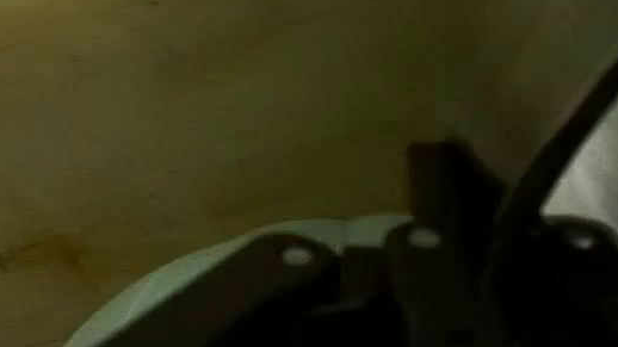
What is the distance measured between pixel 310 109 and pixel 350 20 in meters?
0.04

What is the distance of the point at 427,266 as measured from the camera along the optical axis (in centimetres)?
12.1

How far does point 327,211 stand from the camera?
0.33 metres

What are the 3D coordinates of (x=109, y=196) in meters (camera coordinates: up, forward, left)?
(-0.008, 0.334, 0.076)

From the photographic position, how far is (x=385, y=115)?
0.996 ft

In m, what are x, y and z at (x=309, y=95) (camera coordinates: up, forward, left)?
(0.027, 0.301, 0.000)

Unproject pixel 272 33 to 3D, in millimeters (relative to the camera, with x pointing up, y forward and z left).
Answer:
(46, 286, 12)

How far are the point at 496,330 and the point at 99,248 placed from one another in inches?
10.76

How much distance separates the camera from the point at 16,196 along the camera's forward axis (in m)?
0.34

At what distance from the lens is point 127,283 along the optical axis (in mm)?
363

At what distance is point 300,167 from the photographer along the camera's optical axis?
320 mm

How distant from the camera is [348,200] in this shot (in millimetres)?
328

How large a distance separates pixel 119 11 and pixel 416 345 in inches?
8.39

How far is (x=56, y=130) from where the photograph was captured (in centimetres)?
31.6

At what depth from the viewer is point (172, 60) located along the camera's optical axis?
0.29 m
